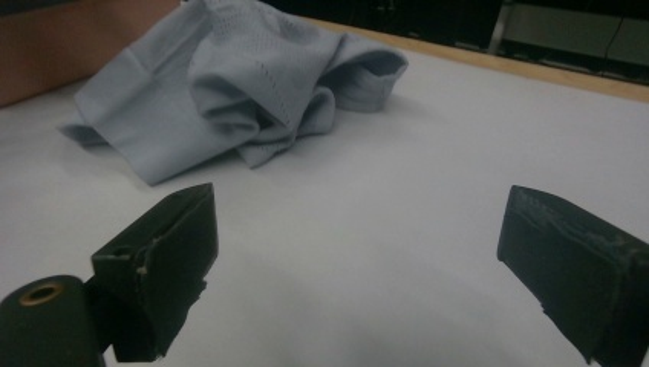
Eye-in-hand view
* **depth of point (625,55) (mm):** 1284
* **deeper object, point (524,121) vs point (118,121):** point (524,121)
* **range point (118,121) to point (109,251) (mm):** 216
* **camera range to point (109,251) (mm):** 60
* **point (311,57) range from camera (mm):** 229
* **point (277,202) depth (mm):** 222
* **point (398,187) distance from lens (mm):** 232
